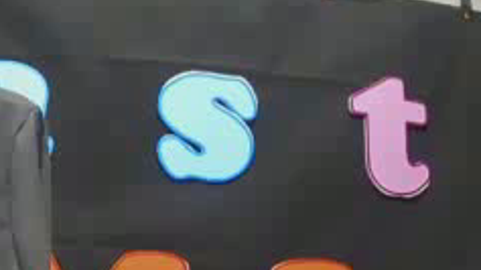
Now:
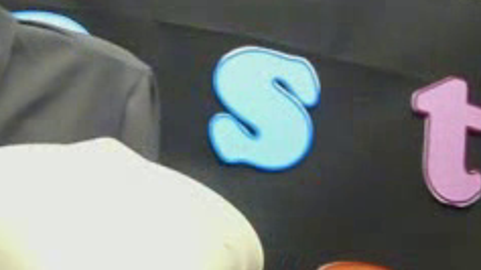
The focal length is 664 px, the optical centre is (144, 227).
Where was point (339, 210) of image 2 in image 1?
[288, 211]
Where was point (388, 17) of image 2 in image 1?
[322, 28]
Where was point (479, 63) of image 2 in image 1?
[417, 61]
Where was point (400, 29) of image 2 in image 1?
[335, 38]
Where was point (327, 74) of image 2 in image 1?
[264, 88]
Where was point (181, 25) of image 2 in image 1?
[123, 58]
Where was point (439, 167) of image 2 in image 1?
[381, 163]
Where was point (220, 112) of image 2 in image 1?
[166, 134]
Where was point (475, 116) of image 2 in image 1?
[415, 111]
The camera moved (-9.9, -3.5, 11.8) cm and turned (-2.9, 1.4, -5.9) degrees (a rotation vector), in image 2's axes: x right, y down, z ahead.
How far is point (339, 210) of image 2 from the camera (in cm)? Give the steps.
Same point in image 1: (288, 211)
Lens distortion: too large to triangulate
Estimated depth ≈ 116.0 cm
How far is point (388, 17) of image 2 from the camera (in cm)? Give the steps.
Same point in image 1: (322, 28)
Lens distortion: too large to triangulate
Estimated depth ≈ 130.6 cm
